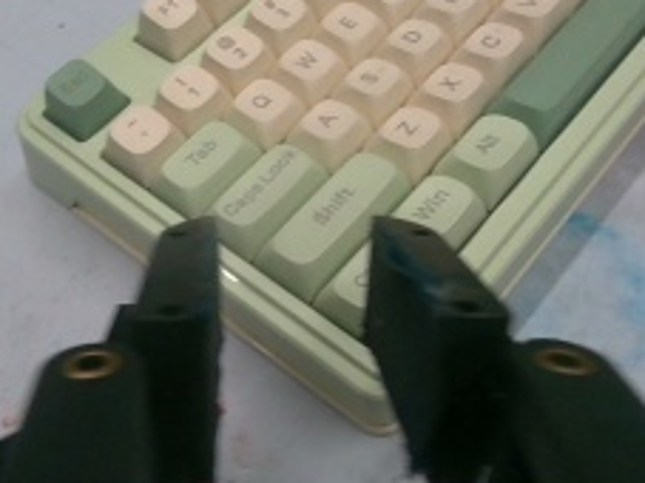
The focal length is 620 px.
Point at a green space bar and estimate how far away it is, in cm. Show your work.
Position in the image: (595, 41)
Opposite edges: (570, 21), (617, 61)
Span in the image = √((617 - 570)² + (61 - 21)²) = 62 px
Physical span ≈ 1.7 cm
Distance = focal length · physical span / span in the image = 620 · 1.7 / 62 = 17.0 cm
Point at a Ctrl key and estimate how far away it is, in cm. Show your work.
Position in the image: (83, 100)
Opposite edges: (53, 125), (102, 76)
Span in the image = √((102 - 53)² + (125 - 76)²) = 69 px
Physical span ≈ 2.0 cm
Distance = focal length · physical span / span in the image = 620 · 2.0 / 69 = 18.0 cm
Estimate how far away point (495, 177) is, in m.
0.148
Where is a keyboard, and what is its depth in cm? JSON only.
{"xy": [305, 100], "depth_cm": 17.0}
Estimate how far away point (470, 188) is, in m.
0.145
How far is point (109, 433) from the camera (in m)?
0.067
